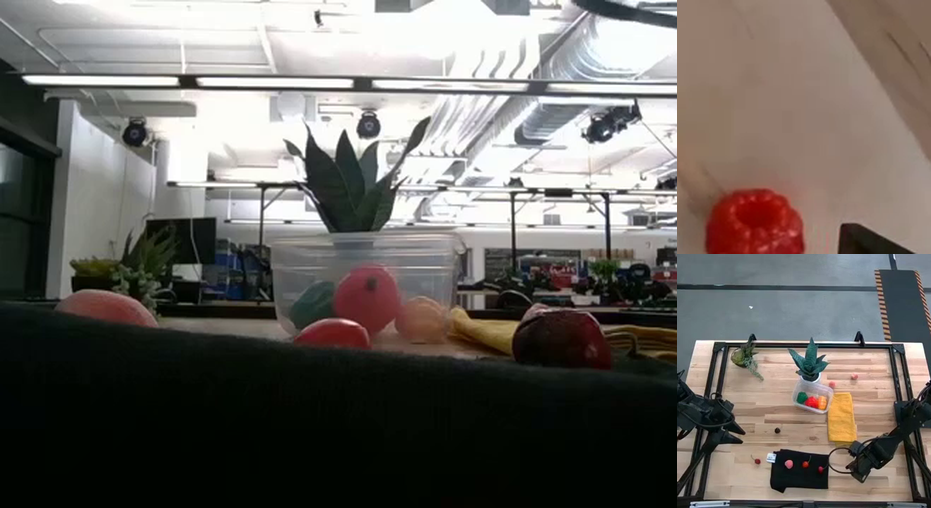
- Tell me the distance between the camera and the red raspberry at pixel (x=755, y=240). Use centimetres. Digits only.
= 10.4
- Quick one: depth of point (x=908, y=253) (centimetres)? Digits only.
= 9.2
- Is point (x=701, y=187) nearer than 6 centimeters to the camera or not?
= no
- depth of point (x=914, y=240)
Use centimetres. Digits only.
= 12.9
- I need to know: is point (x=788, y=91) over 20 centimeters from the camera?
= no
